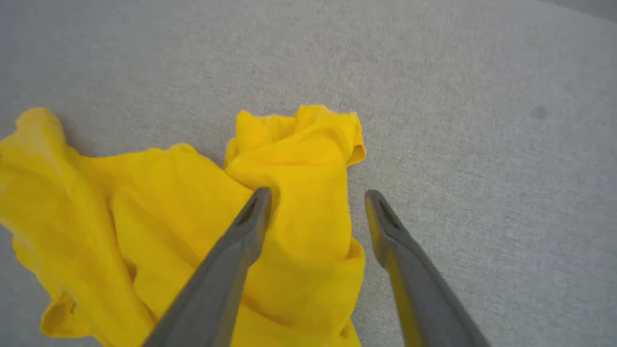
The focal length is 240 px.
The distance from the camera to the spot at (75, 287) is 133 mm.
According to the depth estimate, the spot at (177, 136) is 182 mm from the camera.
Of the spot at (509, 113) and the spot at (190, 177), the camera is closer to the spot at (190, 177).
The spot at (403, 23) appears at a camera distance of 199 mm.
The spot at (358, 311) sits 150 mm from the camera.
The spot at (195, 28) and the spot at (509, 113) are 263 mm apart.
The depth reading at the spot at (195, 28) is 204 mm.
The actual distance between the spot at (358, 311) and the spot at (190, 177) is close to 131 mm.
